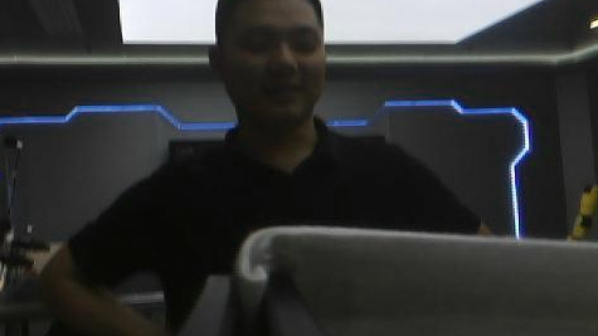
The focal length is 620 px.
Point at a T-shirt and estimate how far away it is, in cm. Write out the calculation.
Pixel: (179, 224)
Opposite edges: (80, 270), (416, 160)
Apparent size = √((416 - 80)² + (270 - 160)²) = 354 px
Real size ≈ 50.8 cm
Depth = focal length · real size / apparent size = 620 · 50.8 / 354 = 89.0 cm
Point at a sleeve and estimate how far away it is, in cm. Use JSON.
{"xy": [436, 210], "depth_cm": 89.0}
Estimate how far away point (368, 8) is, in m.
3.404
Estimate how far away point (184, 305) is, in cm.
81.7
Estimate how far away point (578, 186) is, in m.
4.259
